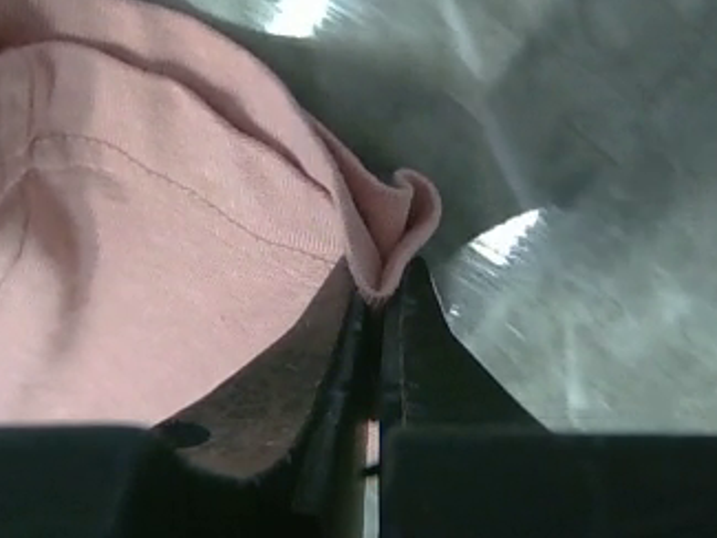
[request] is there a pink t-shirt here
[reply] Yep.
[request] Give me the range from the camera to the spot at x=146, y=184. (Unit: cm)
[reply] Approximately 16.5 cm.
